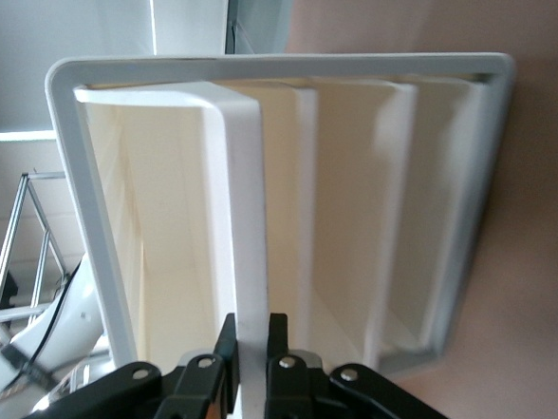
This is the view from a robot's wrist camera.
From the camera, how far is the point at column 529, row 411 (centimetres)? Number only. 27.8
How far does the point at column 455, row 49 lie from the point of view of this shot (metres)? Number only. 0.309
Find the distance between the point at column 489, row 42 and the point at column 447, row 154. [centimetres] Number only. 8.8
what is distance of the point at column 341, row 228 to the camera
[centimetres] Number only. 31.4
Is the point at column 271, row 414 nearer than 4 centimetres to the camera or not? No
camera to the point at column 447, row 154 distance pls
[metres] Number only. 0.295
